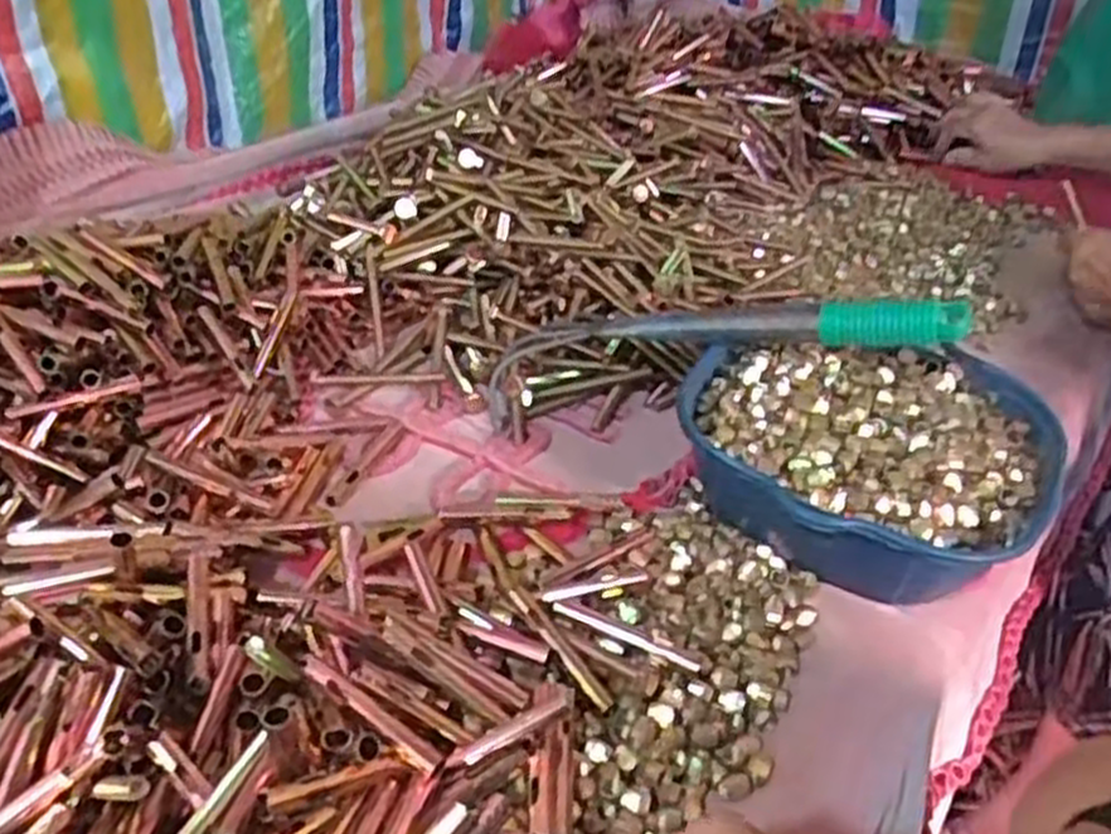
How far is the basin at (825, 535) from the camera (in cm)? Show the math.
Edges: (683, 433), (1067, 438)
Physical span ~ 25.0 cm
Apparent span = sqrt((1067 - 683)**2 + (438 - 433)**2) = 384 px
Focal length ~ 950 px
Depth = focal length * physical span / apparent span = 950 * 25.0 / 384 = 61.8 cm
